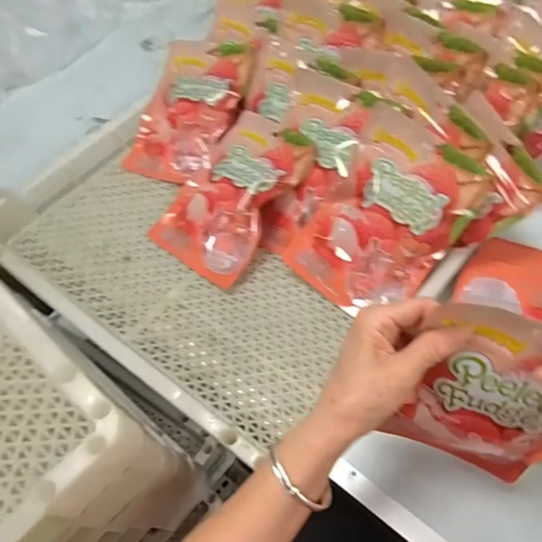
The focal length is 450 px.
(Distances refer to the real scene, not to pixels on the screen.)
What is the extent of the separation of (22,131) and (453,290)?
2.316 ft

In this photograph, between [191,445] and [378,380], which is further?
[191,445]

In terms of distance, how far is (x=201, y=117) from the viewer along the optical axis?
70.0 centimetres

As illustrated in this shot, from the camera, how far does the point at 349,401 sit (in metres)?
0.285

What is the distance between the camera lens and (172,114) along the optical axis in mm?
713

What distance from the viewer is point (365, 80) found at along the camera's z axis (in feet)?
1.945

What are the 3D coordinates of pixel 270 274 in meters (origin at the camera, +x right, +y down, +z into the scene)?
(0.005, 0.012, 0.586)

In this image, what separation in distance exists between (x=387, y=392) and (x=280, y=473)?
9.2 centimetres

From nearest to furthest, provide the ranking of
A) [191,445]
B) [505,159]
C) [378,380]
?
[378,380], [505,159], [191,445]

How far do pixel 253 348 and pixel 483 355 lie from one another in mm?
288

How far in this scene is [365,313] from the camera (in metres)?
0.304

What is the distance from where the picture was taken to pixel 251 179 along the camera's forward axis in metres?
0.592

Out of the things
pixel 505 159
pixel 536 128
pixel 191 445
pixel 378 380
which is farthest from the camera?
pixel 191 445

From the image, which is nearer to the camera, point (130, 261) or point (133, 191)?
point (130, 261)

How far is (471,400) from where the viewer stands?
0.311 m

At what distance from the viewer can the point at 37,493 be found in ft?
0.981

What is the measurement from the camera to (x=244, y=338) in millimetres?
536

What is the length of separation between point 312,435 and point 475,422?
14.0 centimetres

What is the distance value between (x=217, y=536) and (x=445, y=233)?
38.8cm

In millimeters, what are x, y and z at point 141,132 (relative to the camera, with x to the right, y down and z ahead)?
(-178, -186, 733)

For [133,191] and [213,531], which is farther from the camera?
[133,191]

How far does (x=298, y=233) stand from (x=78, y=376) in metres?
0.306

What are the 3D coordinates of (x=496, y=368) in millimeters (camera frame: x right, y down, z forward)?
(159, 69, 292)
